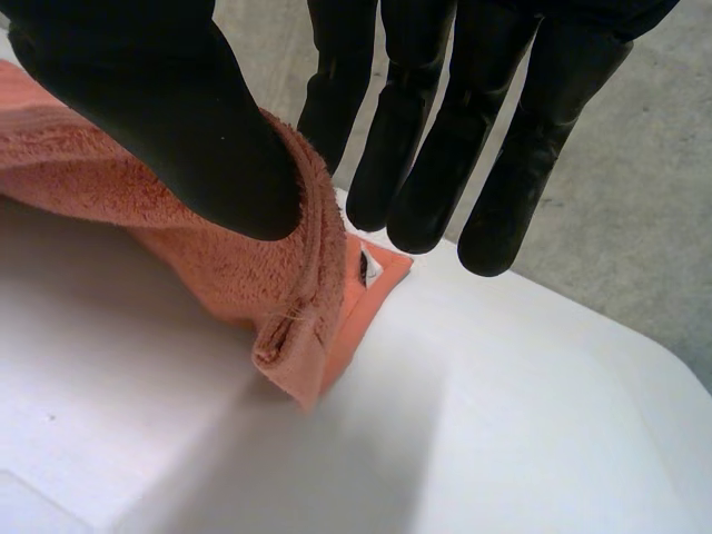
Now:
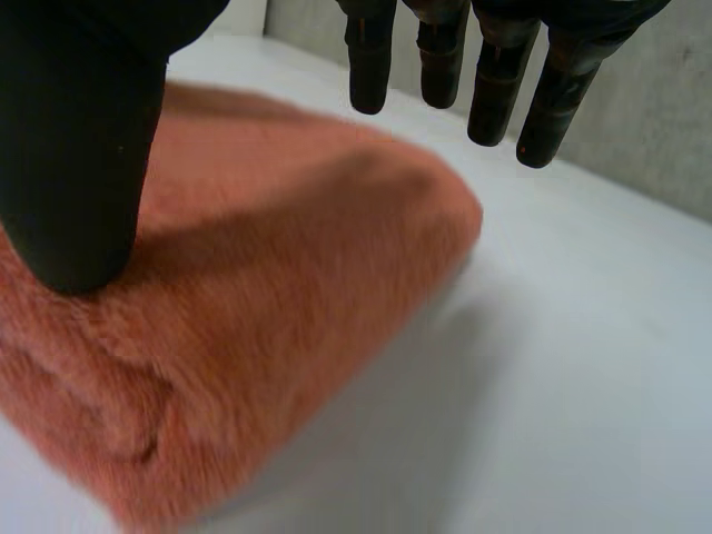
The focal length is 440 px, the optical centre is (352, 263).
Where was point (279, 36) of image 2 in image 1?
out of view
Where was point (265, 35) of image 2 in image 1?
out of view
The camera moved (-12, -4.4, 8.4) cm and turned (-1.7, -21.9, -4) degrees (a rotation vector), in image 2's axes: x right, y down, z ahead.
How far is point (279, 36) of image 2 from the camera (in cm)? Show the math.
In image 1: out of view, so can't triangulate
Depth ≈ 82.7 cm
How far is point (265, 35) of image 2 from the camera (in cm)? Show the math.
In image 1: out of view, so can't triangulate
Depth ≈ 84.0 cm
